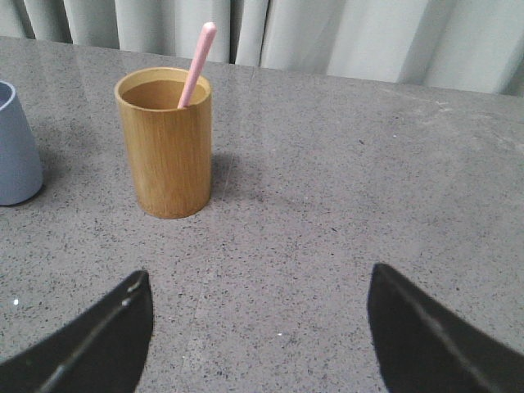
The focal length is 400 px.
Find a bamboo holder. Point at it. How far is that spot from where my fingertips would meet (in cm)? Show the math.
Where the fingertips would meet: at (269, 297), depth ~ 11.7 cm
Bamboo holder: at (168, 138), depth ~ 34.2 cm
Ahead = object depth - fingertip depth = 34.2 - 11.7 = 22.5 cm
Right of the fingertips ~ -8.0 cm
Down from the fingertips ~ -7.3 cm
Straight-line distance = sqrt(ahead**2 + right**2 + down**2) = sqrt(22.5**2 + (-8.0)**2 + (-7.3)**2) = 25.0 cm
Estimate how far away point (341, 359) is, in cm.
31.6
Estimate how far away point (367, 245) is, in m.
0.41
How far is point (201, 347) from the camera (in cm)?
31.5
